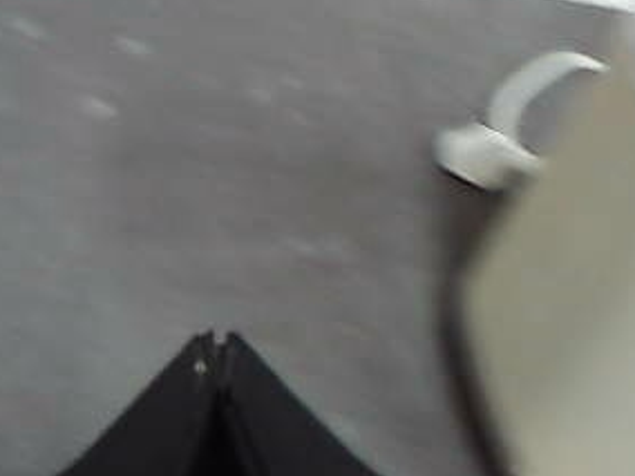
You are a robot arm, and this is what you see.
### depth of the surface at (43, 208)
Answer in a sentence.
The surface at (43, 208) has a depth from the camera of 18.2 inches.

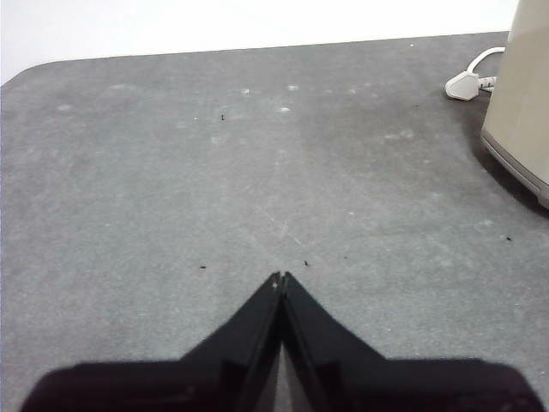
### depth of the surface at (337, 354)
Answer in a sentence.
The surface at (337, 354) has a depth from the camera of 3.1 inches.

